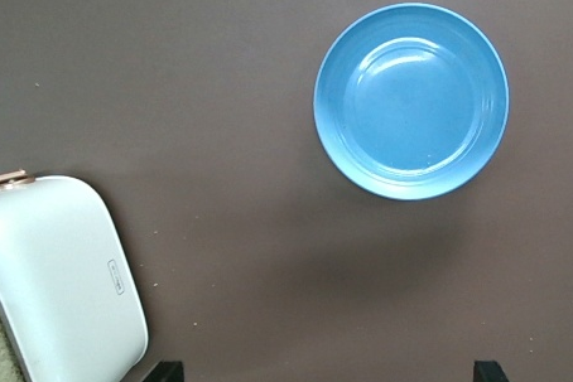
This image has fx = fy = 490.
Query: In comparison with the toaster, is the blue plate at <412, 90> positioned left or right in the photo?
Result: Right.
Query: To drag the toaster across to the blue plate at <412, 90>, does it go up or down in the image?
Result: Up.
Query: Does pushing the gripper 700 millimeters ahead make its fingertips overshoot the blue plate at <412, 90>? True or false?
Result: True.
